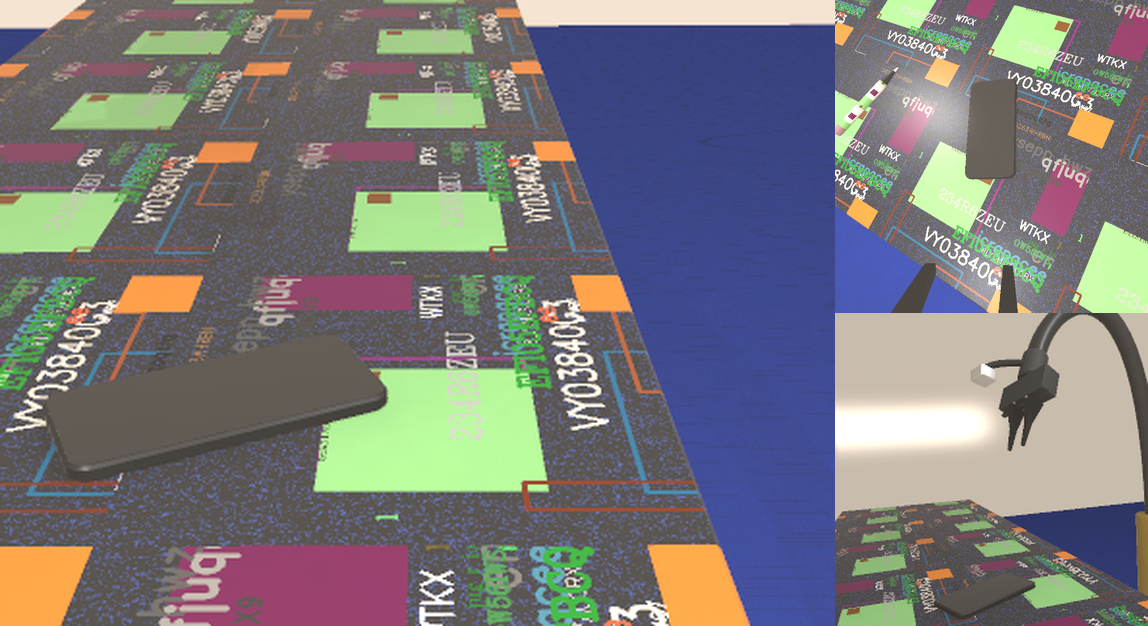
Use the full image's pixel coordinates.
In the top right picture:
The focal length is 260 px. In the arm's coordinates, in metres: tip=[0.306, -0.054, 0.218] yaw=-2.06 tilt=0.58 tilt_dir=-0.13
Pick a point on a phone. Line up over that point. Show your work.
Phone: at (991, 130)
Where the gripper would land: (1038, 235)
Offset right in the image ≈ -0.067 m
Offset up in the image ≈ 0.139 m
Image right, in the arm's axes = (cos(yaw), sin(yaw)) = (cos(-2.06), sin(-2.06)) = (-0.470, -0.883)
Image up, in the arm's axes = (-sin(yaw), cos(yaw)) = (0.883, -0.470)
Move = offset right × image right + offset up × image up = -0.067 × (-0.470, -0.883) + 0.139 × (0.883, -0.470) = (0.154, -0.006) m
Goal = tip + move = (0.306, -0.054) + (0.154, -0.006) = (0.460, -0.060) m
Length of the move = √(0.154² + (-0.006)²) = 0.154 m
Lined up before the move (within 0.02 m)? 0.154 ≥ 0.02, so no
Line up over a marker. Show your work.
Marker: at (863, 104)
Where the gripper would land: (1038, 235)
Offset right in the image ≈ -0.292 m
Offset up in the image ≈ 0.193 m
Image right, in the arm's axes = (cos(yaw), sin(yaw)) = (cos(-2.06), sin(-2.06)) = (-0.470, -0.883)
Image up, in the arm's axes = (-sin(yaw), cos(yaw)) = (0.883, -0.470)
Move = offset right × image right + offset up × image up = -0.292 × (-0.470, -0.883) + 0.193 × (0.883, -0.470) = (0.308, 0.167) m
Goal = tip + move = (0.306, -0.054) + (0.308, 0.167) = (0.614, 0.113) m
Length of the move = √(0.308² + 0.167²) = 0.350 m
Lined up before the move (within 0.02 m)? 0.350 ≥ 0.02, so no
